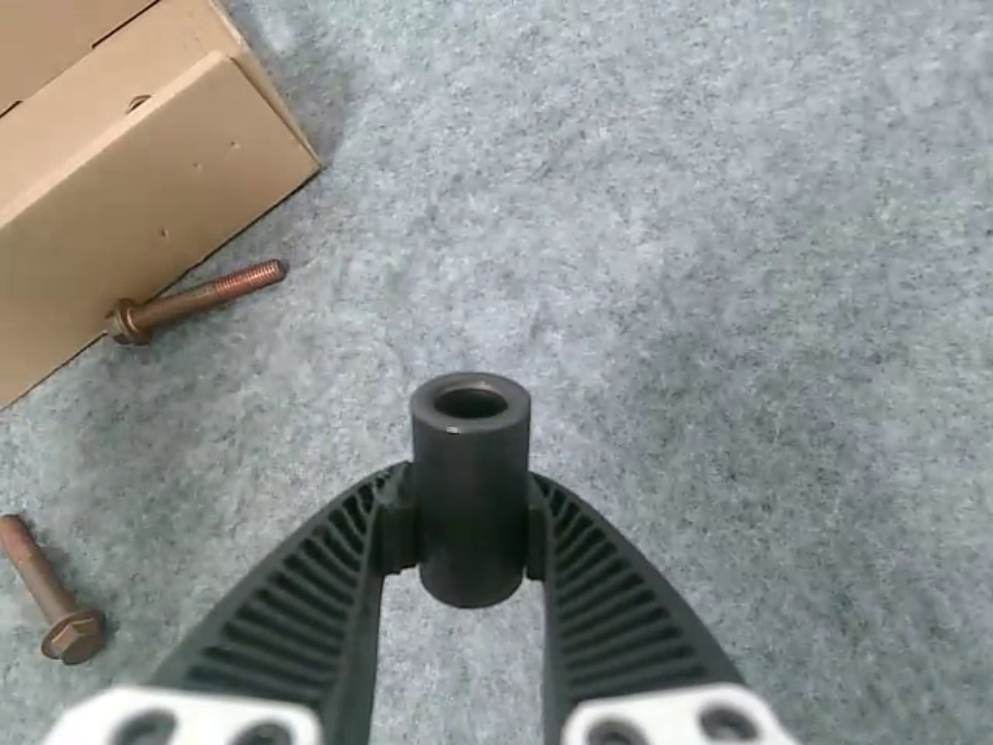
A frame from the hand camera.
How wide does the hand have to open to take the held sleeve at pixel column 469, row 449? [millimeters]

The held sleeve at pixel column 469, row 449: about 19 millimeters.

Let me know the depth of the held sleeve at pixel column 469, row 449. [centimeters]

Roughly 10.9 centimeters from the viewpoint.

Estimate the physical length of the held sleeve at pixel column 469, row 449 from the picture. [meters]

Probably 0.041 meters.

